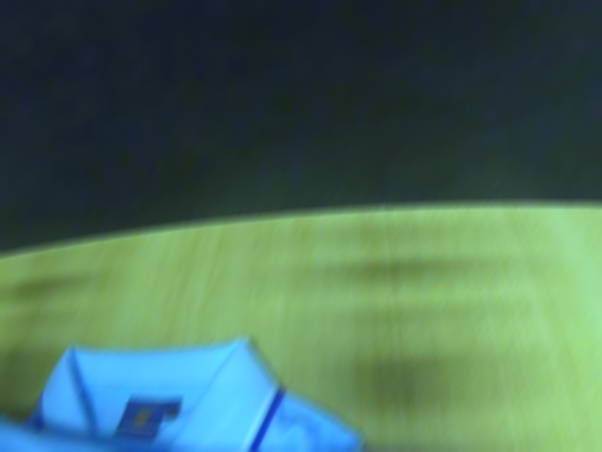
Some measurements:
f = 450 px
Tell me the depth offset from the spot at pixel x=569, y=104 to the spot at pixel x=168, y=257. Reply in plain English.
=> It's 4 in deeper.
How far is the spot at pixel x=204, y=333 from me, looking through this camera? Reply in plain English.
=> Maybe 12 in.
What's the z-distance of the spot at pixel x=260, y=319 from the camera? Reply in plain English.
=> Its depth is about 12 in.
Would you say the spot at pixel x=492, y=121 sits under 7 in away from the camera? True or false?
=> False
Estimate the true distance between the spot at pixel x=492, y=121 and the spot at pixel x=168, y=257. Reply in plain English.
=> Straight line: 12 in.
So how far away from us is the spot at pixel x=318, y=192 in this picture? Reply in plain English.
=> Roughly 14 in from the viewpoint.
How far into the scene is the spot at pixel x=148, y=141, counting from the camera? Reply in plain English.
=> About 13 in.
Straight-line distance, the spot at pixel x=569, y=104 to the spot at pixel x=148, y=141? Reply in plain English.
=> About 12 in, straight-line.
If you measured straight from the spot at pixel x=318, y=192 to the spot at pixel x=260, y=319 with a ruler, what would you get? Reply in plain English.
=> Roughly 5 in.
